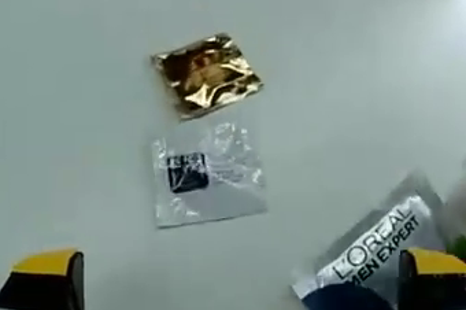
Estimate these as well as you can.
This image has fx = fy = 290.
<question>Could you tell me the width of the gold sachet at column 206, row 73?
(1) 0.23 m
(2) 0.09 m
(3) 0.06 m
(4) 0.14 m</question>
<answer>(3) 0.06 m</answer>
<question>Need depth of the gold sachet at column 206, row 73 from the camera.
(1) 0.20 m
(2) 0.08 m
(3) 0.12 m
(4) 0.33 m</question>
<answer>(1) 0.20 m</answer>
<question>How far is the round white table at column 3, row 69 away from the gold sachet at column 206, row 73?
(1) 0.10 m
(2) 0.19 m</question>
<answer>(2) 0.19 m</answer>
